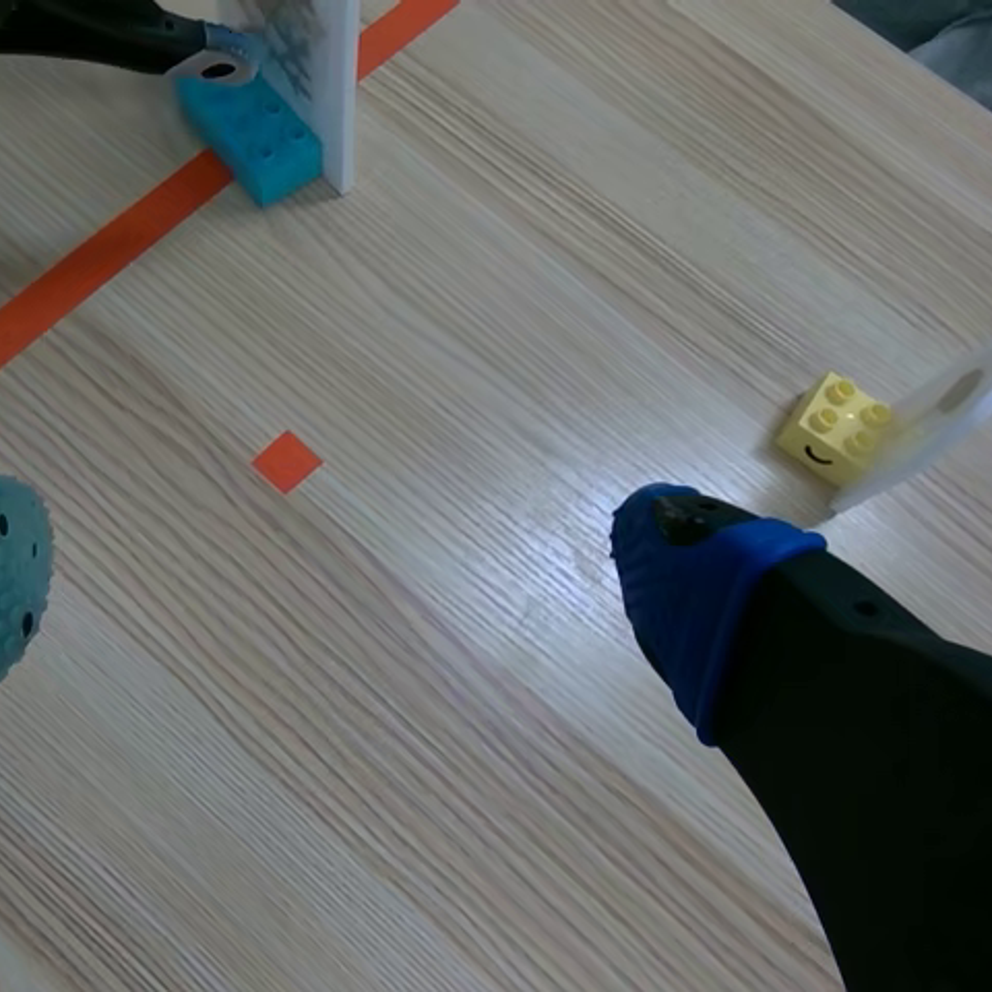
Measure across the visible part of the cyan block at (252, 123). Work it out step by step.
Physical size: about 3.5 cm
Opposite edges: (217, 153), (280, 100)
Size in the image = sqrt((280 - 217)^2 + (153 - 100)^2) = 82 px
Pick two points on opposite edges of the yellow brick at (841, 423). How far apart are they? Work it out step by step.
Physical size: about 3.9 cm
Opposite edges: (810, 470), (862, 393)
Size in the image = sqrt((862 - 810)^2 + (470 - 393)^2) = 93 px
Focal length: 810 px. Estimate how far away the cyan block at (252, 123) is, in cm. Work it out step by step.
Distance from the camera = focal length * physical size / size in the image = 810 * 3.5 / 82 = 34.6 cm
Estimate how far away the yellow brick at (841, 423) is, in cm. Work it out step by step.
Distance from the camera = focal length * physical size / size in the image = 810 * 3.9 / 93 = 34.0 cm
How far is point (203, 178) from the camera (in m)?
0.351
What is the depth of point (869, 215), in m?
0.398
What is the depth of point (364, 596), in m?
0.301
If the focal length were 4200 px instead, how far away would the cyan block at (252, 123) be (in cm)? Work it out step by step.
Distance from the camera = focal length * physical size / size in the image = 4200 * 3.5 / 82 = 179.3 cm
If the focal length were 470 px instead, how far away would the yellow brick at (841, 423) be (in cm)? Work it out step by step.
Distance from the camera = focal length * physical size / size in the image = 470 * 3.9 / 93 = 19.7 cm
